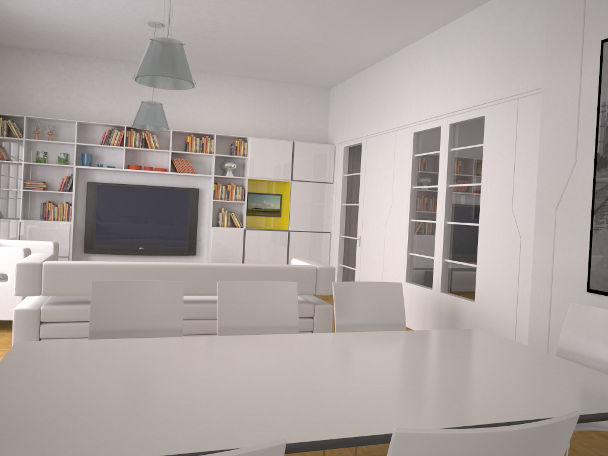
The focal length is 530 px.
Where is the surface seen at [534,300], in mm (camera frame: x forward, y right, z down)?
(4213, 1846, 666)

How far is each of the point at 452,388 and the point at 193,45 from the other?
20.6 ft

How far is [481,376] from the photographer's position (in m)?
2.13

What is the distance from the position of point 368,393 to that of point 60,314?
309 centimetres

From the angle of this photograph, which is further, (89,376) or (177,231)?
(177,231)

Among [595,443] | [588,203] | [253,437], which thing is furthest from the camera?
[588,203]

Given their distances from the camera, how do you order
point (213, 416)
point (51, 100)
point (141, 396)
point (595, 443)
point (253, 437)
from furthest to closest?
point (51, 100) → point (595, 443) → point (141, 396) → point (213, 416) → point (253, 437)

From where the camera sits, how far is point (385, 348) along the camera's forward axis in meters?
2.48

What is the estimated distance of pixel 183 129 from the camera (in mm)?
8450

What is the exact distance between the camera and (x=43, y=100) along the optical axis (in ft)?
25.6

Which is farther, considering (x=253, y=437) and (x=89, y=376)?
(x=89, y=376)

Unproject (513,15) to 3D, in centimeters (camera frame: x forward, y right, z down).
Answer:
(484, 192, -185)

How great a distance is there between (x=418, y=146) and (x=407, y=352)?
436cm

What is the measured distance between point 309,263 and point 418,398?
323 cm

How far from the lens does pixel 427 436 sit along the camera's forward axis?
3.47 ft

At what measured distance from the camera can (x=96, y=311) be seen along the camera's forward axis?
2.73 meters

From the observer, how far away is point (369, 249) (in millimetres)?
7488

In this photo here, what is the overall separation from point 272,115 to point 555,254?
5818mm

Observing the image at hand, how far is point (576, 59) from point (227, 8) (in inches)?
140

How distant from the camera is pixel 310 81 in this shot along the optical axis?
8.78 metres

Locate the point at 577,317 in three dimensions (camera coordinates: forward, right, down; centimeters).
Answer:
(276, 143, 53)

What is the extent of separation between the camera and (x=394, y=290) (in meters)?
3.33

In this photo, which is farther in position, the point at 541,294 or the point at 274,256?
the point at 274,256
